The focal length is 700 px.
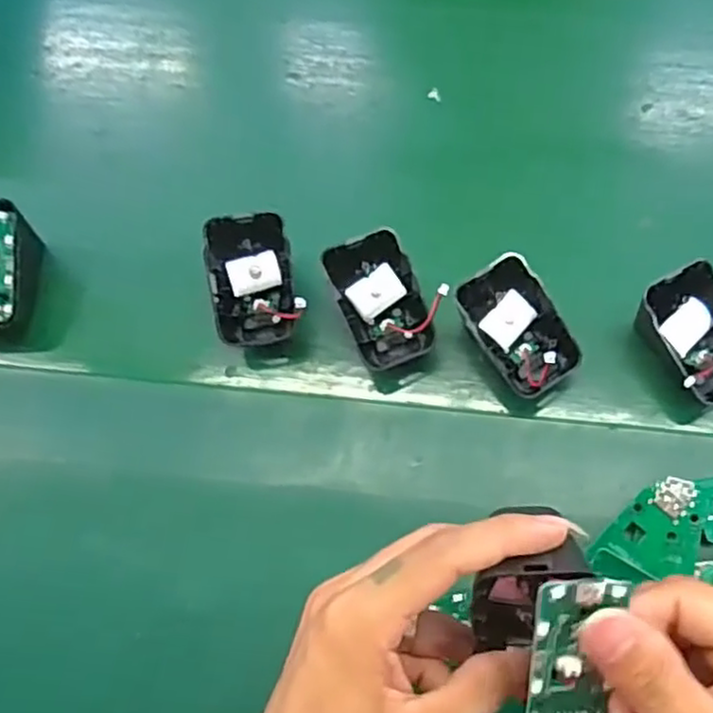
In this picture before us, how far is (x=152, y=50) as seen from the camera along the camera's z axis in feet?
1.706

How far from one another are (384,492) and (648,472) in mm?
136

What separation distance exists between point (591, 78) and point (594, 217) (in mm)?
125

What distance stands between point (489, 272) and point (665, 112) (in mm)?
362

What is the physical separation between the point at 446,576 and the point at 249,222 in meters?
0.242

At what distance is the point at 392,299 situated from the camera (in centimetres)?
39.0

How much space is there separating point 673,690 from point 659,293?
211 mm

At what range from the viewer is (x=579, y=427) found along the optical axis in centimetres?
35.0

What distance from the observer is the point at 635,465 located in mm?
341

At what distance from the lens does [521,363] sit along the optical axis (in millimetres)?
368

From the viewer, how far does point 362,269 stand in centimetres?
38.8

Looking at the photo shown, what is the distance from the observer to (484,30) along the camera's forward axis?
623 millimetres

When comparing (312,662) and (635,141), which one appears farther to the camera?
(635,141)

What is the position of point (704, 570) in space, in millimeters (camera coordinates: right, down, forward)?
(166, 102, 307)

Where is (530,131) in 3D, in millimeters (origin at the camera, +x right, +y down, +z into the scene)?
(169, -207, 665)

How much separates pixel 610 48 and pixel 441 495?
456 millimetres

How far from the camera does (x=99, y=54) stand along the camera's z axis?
527mm

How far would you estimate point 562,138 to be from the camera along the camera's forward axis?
0.659 meters

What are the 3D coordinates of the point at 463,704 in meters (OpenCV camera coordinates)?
(0.038, 0.122, 0.233)

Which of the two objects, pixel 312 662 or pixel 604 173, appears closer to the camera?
pixel 312 662
